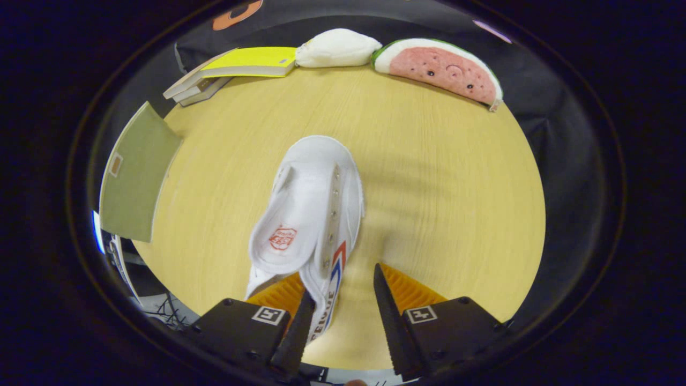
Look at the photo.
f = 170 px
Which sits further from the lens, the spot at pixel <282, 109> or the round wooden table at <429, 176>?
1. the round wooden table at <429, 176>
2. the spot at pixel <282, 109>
2. the spot at pixel <282, 109>
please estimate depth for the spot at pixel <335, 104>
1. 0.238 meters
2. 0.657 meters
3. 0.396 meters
1. 0.238 meters
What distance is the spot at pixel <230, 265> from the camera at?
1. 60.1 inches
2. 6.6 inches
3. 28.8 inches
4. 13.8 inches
2. 6.6 inches
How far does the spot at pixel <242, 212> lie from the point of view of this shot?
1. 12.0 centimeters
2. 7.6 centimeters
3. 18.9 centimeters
3. 18.9 centimeters
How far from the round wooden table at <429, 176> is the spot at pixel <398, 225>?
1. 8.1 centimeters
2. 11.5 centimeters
1. 8.1 centimeters
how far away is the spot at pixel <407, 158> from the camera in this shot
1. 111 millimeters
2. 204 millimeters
2. 204 millimeters
